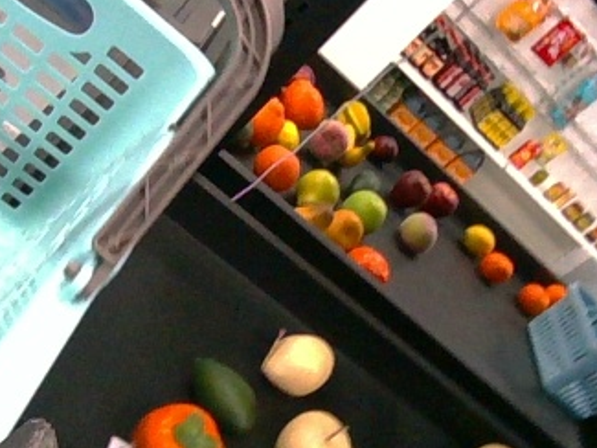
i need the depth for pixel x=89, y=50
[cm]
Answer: 47.3
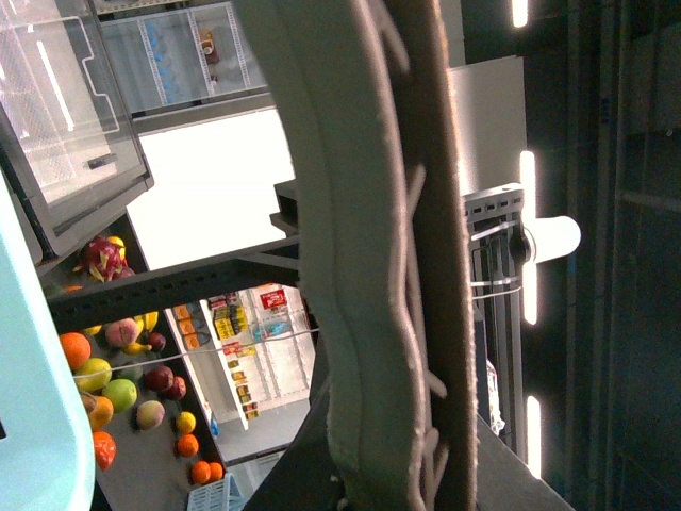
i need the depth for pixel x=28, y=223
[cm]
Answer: 65.4
